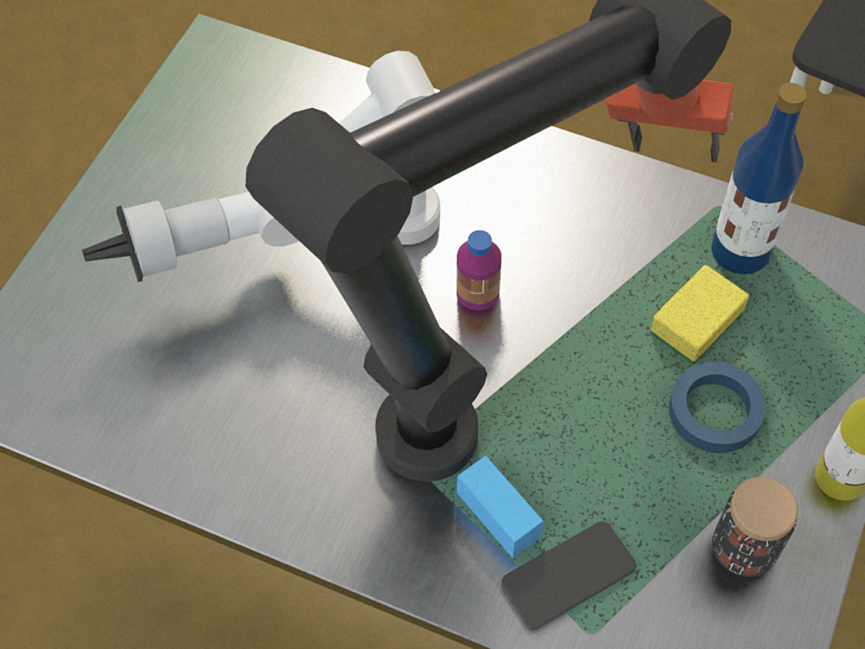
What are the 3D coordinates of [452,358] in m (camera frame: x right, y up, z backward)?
(0.021, -0.036, -1.393)

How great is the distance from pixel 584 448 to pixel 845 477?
0.972 ft

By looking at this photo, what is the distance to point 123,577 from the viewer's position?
2.426 m

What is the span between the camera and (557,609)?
1449 millimetres

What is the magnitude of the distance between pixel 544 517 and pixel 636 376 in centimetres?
22.0

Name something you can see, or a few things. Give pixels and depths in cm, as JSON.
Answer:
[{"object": "jar", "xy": [755, 526], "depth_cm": 138.4}, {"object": "sponge", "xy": [699, 314], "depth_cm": 161.1}]

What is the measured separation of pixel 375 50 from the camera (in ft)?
10.188

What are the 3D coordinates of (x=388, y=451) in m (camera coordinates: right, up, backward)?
(-0.051, -0.147, -1.523)

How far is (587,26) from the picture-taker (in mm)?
1191

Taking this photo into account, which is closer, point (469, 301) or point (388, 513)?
point (388, 513)

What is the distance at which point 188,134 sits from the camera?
181.9 cm

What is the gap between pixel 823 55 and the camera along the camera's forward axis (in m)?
2.468

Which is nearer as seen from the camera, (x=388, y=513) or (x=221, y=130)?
(x=388, y=513)

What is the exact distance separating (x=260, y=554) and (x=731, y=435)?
1.840 ft

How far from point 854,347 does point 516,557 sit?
506 millimetres

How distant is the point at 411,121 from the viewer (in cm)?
107.0

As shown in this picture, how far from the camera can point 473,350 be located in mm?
1633

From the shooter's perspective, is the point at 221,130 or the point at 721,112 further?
the point at 221,130
